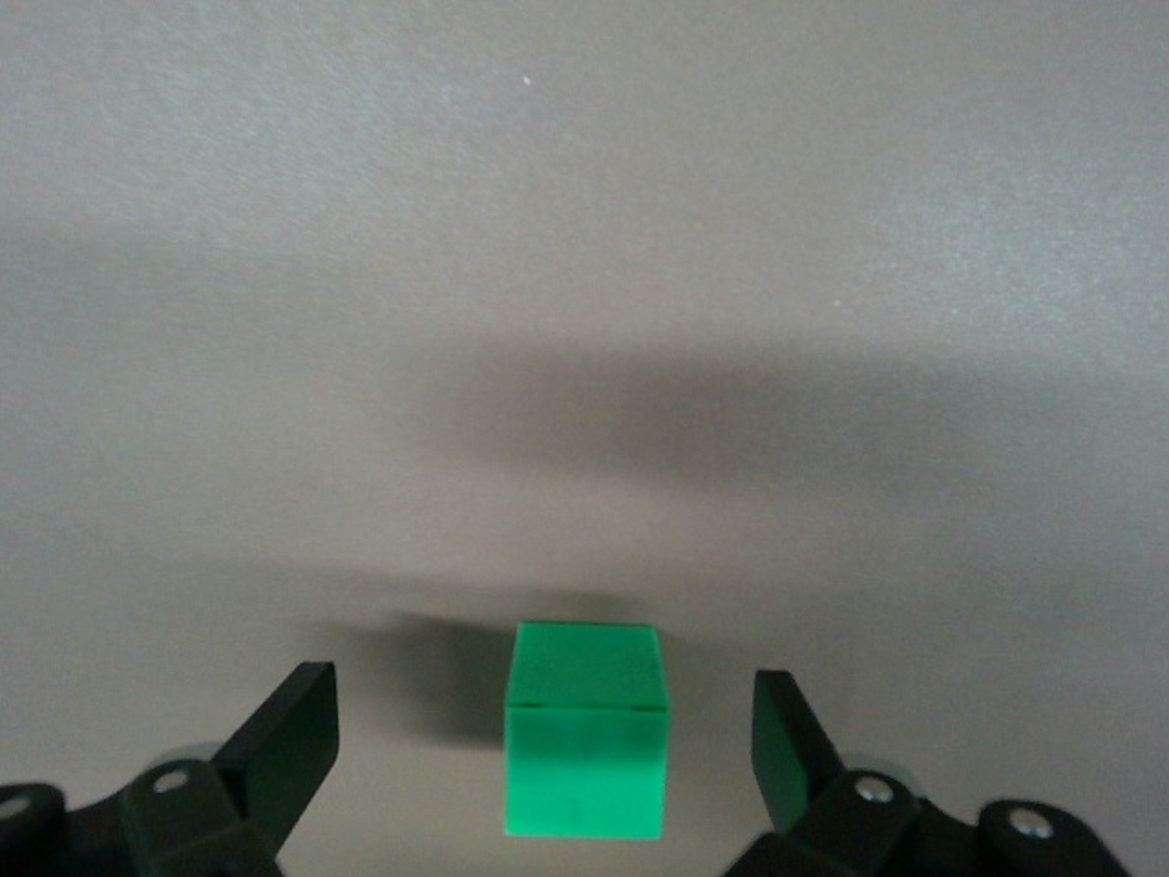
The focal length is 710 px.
Could a parallel gripper set to 60 millimeters close around the green cube? (Y/N) Y
Compute the real length of the green cube. In mm, please. 46 millimeters
I'd like the distance from the camera to the green cube. In mm, please. 141 millimeters
